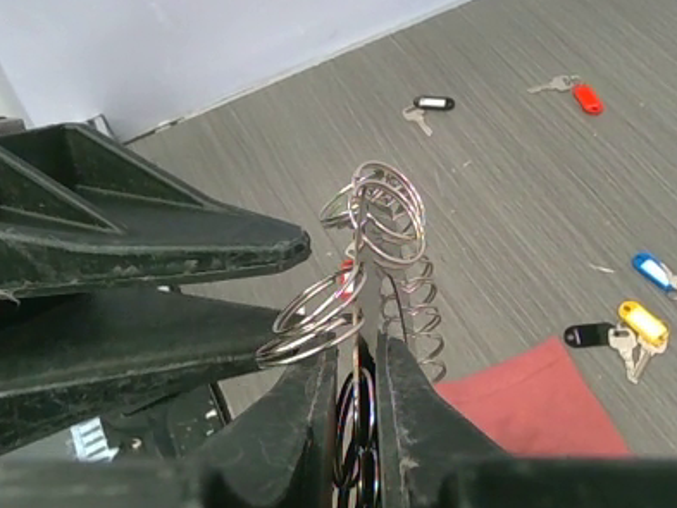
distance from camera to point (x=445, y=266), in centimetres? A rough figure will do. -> approx. 67 centimetres
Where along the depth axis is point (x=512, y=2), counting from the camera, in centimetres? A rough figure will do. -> approx. 88 centimetres
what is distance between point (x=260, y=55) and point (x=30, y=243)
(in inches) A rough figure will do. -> approx. 32 inches
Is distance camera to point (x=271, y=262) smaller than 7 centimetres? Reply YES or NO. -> NO
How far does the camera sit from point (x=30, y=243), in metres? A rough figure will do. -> approx. 0.13 metres
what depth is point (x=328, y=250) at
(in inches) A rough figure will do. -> approx. 28 inches
